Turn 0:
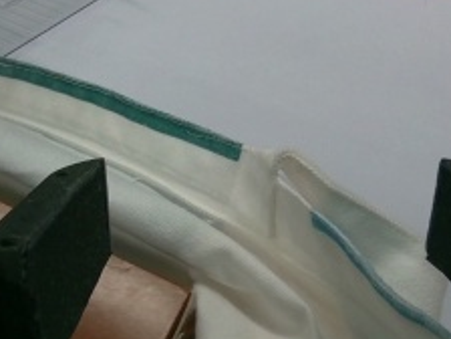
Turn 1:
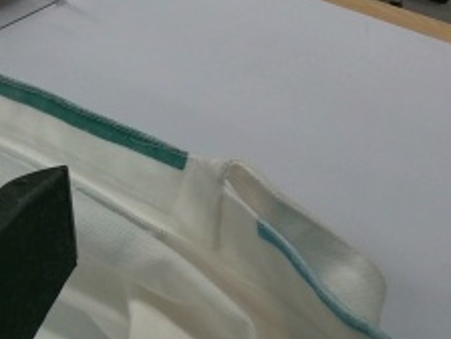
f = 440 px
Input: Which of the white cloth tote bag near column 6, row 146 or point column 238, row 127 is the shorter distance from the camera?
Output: white cloth tote bag near column 6, row 146
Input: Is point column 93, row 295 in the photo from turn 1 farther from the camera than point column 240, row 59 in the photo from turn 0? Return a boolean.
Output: false
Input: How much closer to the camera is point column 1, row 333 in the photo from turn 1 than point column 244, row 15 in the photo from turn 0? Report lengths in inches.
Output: 11.3
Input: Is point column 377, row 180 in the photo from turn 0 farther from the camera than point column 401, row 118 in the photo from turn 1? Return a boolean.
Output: false
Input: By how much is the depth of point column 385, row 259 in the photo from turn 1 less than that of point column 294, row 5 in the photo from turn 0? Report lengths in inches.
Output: 5.6
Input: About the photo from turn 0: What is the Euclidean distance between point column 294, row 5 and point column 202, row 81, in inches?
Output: 5.0
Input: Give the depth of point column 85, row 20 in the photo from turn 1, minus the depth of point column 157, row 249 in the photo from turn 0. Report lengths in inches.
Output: 6.8
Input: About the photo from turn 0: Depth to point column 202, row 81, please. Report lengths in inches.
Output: 11.7
